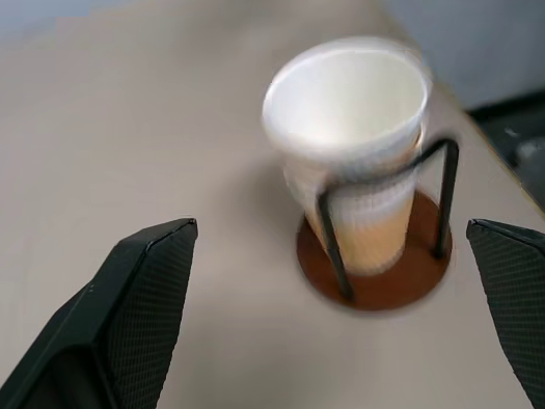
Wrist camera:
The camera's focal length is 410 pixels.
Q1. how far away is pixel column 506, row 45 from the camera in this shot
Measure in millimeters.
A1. 906 mm.

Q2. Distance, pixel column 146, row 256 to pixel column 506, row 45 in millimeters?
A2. 1071 mm.

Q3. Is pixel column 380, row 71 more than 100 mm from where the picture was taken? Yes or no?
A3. Yes.

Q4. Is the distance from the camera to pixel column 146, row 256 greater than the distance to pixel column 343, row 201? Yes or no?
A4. No.

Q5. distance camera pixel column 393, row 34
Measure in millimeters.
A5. 408 mm.

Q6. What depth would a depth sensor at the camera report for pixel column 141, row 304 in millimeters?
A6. 70 mm.

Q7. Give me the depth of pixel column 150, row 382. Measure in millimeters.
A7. 74 mm.

